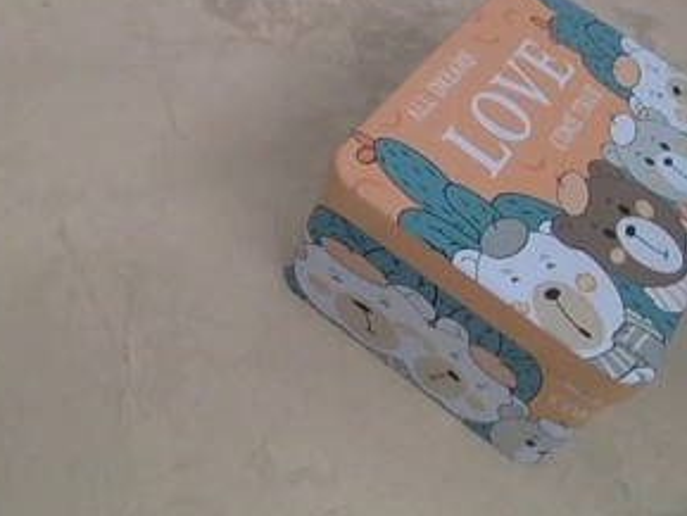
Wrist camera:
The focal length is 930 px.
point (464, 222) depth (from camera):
32.2 centimeters
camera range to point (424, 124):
34.3 centimeters
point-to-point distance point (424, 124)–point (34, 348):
16.1 centimeters
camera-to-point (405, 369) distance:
36.3 centimeters
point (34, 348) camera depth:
32.6 centimeters
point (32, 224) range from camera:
35.2 centimeters
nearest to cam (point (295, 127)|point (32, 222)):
point (32, 222)
